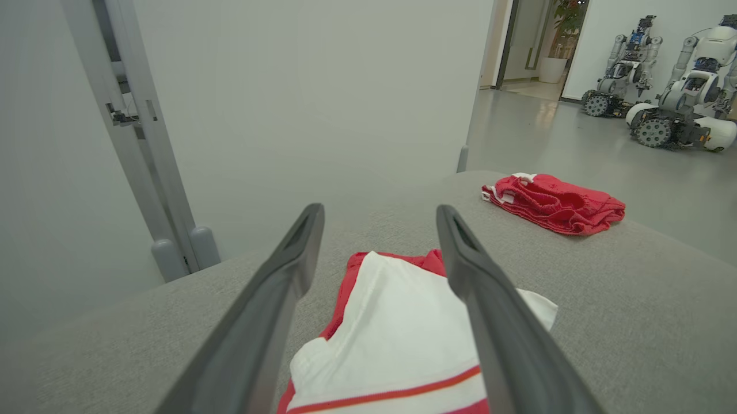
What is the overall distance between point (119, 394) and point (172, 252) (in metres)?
0.430

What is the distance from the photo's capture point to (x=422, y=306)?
17.8 cm

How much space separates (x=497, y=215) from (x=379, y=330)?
1.040 ft

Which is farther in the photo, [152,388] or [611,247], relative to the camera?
[611,247]

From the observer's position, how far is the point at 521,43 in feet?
13.484

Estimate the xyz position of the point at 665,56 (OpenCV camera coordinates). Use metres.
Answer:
(3.158, -1.532, 2.843)

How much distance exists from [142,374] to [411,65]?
81.3cm

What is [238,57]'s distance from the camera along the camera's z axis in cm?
50.3

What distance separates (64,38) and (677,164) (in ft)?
11.005

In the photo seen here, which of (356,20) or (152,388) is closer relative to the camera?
(152,388)

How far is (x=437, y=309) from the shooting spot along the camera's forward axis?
0.177m

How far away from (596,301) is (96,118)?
69.8 centimetres

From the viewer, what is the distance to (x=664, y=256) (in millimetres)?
352

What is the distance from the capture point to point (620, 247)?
0.362 metres

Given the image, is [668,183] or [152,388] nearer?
[152,388]

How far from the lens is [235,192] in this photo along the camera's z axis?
23.52 inches

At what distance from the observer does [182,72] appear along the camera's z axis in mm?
458

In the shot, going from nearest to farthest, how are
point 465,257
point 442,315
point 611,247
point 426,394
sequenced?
1. point 465,257
2. point 426,394
3. point 442,315
4. point 611,247

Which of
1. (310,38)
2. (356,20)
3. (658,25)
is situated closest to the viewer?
(310,38)

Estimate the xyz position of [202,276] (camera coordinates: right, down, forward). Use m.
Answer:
(-0.181, 0.085, 0.299)

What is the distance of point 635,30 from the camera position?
296.8 centimetres

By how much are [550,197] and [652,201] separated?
1.868m

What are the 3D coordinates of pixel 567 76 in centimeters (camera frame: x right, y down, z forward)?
(261.4, -162.9, 366.2)
